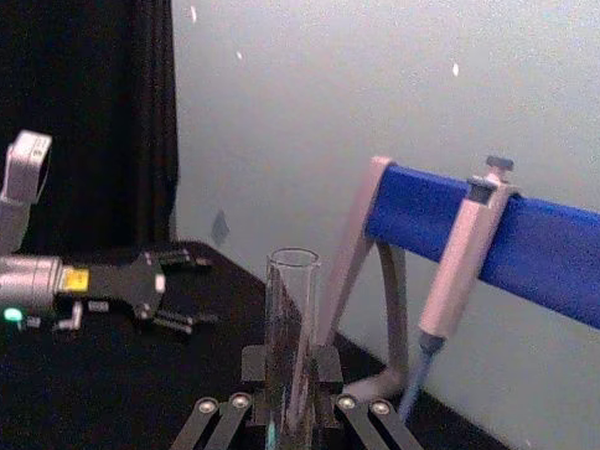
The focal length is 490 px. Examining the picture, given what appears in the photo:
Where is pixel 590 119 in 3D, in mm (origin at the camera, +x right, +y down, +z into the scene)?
(241, -88, 417)

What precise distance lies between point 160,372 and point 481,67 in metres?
0.48

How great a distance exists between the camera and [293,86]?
725 mm

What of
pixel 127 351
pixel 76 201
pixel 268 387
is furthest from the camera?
pixel 76 201

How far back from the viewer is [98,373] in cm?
55.1

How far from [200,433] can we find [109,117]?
39.73 inches

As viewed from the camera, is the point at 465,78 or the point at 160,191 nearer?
the point at 465,78

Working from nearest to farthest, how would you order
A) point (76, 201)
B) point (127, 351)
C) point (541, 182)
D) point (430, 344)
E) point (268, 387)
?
1. point (268, 387)
2. point (430, 344)
3. point (541, 182)
4. point (127, 351)
5. point (76, 201)

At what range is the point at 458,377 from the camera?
1.808 ft

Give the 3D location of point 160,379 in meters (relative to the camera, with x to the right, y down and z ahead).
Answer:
(-0.160, 0.177, 0.554)

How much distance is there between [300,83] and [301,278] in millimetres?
615

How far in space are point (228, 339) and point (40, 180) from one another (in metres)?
0.37

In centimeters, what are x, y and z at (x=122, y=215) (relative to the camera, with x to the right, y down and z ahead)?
(-40.7, -2.3, 109.1)

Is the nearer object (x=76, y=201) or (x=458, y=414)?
(x=458, y=414)

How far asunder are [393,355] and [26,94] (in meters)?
0.83

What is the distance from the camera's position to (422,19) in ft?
1.75

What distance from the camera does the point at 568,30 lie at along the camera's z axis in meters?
0.42

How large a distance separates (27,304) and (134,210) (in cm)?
67.9

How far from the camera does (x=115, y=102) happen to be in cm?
101.3

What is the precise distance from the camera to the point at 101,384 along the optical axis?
53.2 cm

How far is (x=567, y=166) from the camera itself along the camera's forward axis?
0.44m

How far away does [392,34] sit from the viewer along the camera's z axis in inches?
22.36

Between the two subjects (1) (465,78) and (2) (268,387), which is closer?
(2) (268,387)
